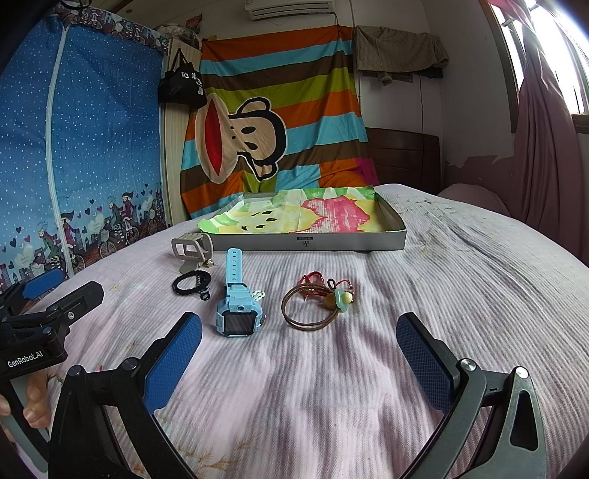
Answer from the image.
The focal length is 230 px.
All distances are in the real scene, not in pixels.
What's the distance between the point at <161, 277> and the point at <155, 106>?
Roughly 126.8 cm in a straight line.
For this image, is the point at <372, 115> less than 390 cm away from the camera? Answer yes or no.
Yes
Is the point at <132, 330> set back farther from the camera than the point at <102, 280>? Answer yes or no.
No
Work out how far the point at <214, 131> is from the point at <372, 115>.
That's roughly 119.6 cm.
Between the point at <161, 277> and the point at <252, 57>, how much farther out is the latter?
Estimated 112.3 cm.
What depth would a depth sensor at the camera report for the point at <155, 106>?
Looks like 99.4 cm.
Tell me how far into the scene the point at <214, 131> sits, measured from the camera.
It's 141.3 cm away.
